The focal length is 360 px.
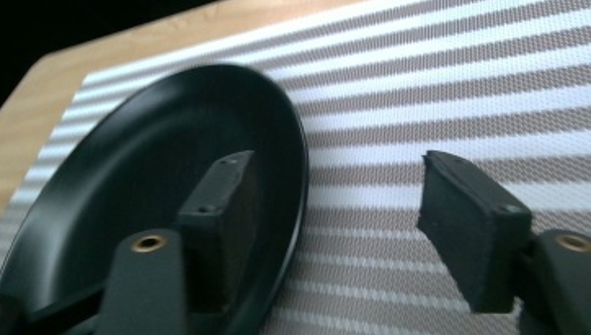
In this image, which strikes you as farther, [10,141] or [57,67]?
[57,67]

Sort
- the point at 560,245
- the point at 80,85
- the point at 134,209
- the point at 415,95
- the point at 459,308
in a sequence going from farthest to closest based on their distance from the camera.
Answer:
1. the point at 80,85
2. the point at 134,209
3. the point at 415,95
4. the point at 459,308
5. the point at 560,245

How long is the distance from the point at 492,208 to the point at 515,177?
8.6 cm

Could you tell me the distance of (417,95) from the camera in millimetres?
181

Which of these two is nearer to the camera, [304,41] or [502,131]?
[502,131]

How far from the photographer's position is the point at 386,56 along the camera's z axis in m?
0.205

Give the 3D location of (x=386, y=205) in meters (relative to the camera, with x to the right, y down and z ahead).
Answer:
(0.041, 0.017, 0.161)

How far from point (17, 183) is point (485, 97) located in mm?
398

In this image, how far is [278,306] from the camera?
0.163 metres

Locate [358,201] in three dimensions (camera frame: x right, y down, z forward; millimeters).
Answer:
(30, 16, 169)

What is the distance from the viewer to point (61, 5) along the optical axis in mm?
1144

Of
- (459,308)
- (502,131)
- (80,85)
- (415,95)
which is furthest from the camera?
(80,85)

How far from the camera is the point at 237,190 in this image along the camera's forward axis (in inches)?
3.28

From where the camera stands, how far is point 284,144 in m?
0.178

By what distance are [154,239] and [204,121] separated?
0.574 ft

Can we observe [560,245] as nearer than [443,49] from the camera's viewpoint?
Yes

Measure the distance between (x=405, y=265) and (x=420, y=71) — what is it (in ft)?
0.342

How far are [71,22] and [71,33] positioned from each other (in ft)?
0.122

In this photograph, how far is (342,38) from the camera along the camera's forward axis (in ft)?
0.756

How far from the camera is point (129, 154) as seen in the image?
0.854 ft

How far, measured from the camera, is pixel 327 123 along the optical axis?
7.92 inches

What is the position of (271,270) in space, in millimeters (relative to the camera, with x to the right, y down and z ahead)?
(-10, 46, 160)

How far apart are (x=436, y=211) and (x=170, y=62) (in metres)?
0.294
